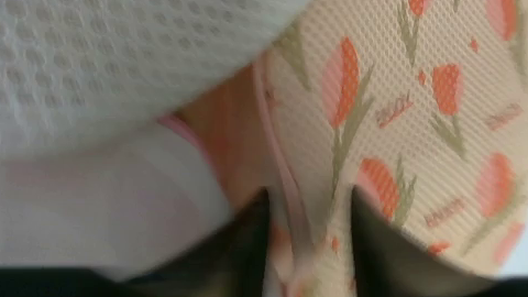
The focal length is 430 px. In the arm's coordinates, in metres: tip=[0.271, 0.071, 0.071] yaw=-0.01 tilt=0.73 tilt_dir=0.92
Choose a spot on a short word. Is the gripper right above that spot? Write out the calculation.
Short word: at (395, 109)
Going straight down, the gripper lands at: (302, 190)
Gap right in the picture ≈ 0.046 m
Gap up in the picture ≈ 0.022 m
Picture right, in the arm's axes = (cos(yaw), sin(yaw)) = (cos(-0.01), sin(-0.01)) = (1.000, -0.010)
Picture up, in the arm's axes = (-sin(yaw), cos(yaw)) = (0.010, 1.000)
Move = gap right × picture right + gap up × picture up = 0.046 × (1.000, -0.010) + 0.022 × (0.010, 1.000) = (0.046, 0.022) m
Goal = tip + move = (0.271, 0.071) + (0.046, 0.022) = (0.317, 0.093) m
Length of the move = √(0.046² + 0.022²) = 0.051 m
Lined up (within 0.02 m)? 0.051 ≥ 0.02, so no
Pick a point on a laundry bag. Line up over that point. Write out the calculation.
Laundry bag: at (437, 94)
Going straight down, the gripper lands at: (302, 190)
Gap right in the picture ≈ 0.068 m
Gap up in the picture ≈ 0.026 m
Picture right, in the arm's axes = (cos(yaw), sin(yaw)) = (cos(-0.01), sin(-0.01)) = (1.000, -0.010)
Picture up, in the arm's axes = (-sin(yaw), cos(yaw)) = (0.010, 1.000)
Move = gap right × picture right + gap up × picture up = 0.068 × (1.000, -0.010) + 0.026 × (0.010, 1.000) = (0.068, 0.025) m
Goal = tip + move = (0.271, 0.071) + (0.068, 0.025) = (0.339, 0.096) m
Length of the move = √(0.068² + 0.025²) = 0.072 m
Lined up before moving (within 0.02 m)? 0.072 ≥ 0.02, so no
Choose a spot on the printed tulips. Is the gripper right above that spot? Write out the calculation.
Printed tulips: at (340, 83)
Going straight down, the gripper lands at: (302, 190)
Gap right in the picture ≈ 0.020 m
Gap up in the picture ≈ 0.035 m
Picture right, in the arm's axes = (cos(yaw), sin(yaw)) = (cos(-0.01), sin(-0.01)) = (1.000, -0.010)
Picture up, in the arm's axes = (-sin(yaw), cos(yaw)) = (0.010, 1.000)
Move = gap right × picture right + gap up × picture up = 0.020 × (1.000, -0.010) + 0.035 × (0.010, 1.000) = (0.020, 0.035) m
Goal = tip + move = (0.271, 0.071) + (0.020, 0.035) = (0.291, 0.106) m
Length of the move = √(0.020² + 0.035²) = 0.040 m
Lined up (within 0.02 m)? 0.040 ≥ 0.02, so no
